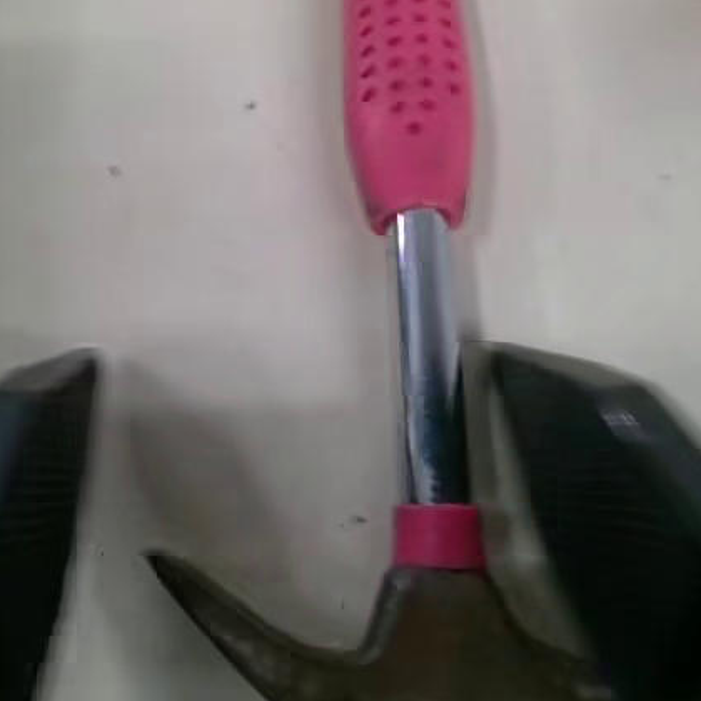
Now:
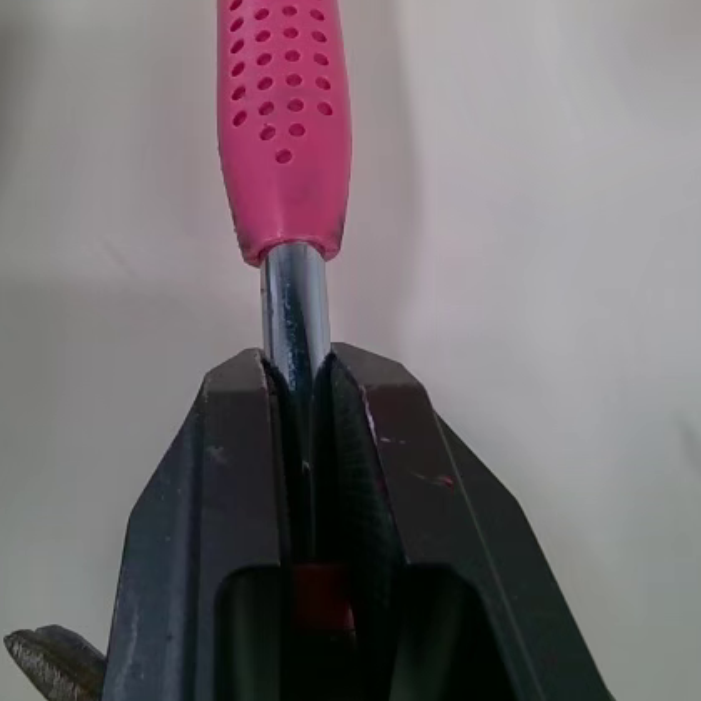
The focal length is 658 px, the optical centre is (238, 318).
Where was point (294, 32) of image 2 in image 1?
moved
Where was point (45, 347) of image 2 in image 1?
[52, 257]
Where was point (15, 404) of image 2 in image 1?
[27, 317]
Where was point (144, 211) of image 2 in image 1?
[140, 112]
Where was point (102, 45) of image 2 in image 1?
out of view
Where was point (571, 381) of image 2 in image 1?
[613, 226]
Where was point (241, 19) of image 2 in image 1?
moved
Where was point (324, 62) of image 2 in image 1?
moved
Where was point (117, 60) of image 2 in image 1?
out of view
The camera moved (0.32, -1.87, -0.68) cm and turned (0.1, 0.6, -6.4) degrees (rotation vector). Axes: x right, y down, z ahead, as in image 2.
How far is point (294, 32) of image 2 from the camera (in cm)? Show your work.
In image 1: it moved, so can't triangulate
Depth ≈ 11.0 cm
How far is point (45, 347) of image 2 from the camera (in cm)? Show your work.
In image 1: (52, 257)
Lens distortion: small
Without the rotation = (52, 257) rotated by (-0.1, -0.6, 6.4) degrees = (53, 237)
Disparity in y = 237 - 347 = -110 px
Pixels from centre = 237 - 318 = -81 px
Depth = (focal length * move down - pixels from centre * move ahead) / disparity = (658 * (-1.87) - (-81) * (-0.68)) / (-110) = (-1230.46 - 55.08) / (-110) = -1285.54 / (-110) = 11.7 cm
